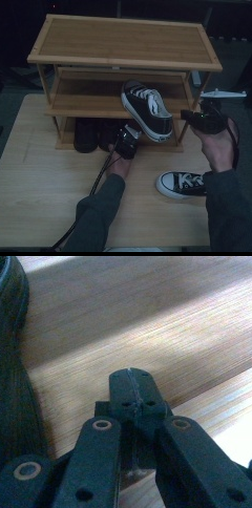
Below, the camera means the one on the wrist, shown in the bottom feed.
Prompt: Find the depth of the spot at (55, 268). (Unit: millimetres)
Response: It's about 176 mm away.

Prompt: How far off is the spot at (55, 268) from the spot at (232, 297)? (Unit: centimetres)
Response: It's about 13.3 cm.

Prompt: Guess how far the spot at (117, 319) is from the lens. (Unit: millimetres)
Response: Approximately 145 mm.

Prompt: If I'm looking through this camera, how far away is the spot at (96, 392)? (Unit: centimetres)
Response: Its depth is about 11.6 cm.

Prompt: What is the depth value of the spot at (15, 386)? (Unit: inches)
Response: It's 3.5 in away.

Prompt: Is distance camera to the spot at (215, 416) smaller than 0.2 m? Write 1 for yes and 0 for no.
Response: 1

